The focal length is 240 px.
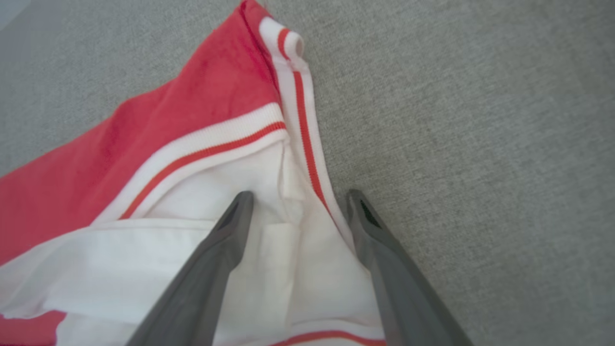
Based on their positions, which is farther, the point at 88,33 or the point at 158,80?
the point at 88,33

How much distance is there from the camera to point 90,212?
120mm

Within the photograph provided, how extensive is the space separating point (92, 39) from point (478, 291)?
265mm

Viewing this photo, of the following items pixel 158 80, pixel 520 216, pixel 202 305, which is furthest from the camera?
pixel 158 80

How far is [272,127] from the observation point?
0.10 meters

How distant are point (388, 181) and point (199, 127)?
88 mm

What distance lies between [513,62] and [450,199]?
0.192 ft

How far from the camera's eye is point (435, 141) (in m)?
0.09

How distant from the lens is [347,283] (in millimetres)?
97

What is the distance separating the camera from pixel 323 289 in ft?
0.32

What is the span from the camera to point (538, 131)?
0.08 meters

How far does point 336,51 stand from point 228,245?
9.3cm

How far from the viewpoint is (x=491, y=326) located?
0.277 ft

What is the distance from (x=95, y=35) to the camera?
0.15 m

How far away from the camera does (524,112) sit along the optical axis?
8.5 centimetres

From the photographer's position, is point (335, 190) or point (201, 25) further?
point (201, 25)

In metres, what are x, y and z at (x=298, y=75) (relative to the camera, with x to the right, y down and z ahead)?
(-0.005, -0.051, 0.104)

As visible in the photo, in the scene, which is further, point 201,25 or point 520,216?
point 201,25

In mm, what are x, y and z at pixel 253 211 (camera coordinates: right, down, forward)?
(-25, 10, 104)

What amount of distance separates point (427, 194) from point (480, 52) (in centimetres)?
6.0

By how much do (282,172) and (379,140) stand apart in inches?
1.69

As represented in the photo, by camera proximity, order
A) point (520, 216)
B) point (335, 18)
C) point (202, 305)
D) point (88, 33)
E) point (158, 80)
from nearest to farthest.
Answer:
point (202, 305) → point (520, 216) → point (335, 18) → point (158, 80) → point (88, 33)

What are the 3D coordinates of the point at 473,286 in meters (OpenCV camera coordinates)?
(0.062, 0.037, 0.086)
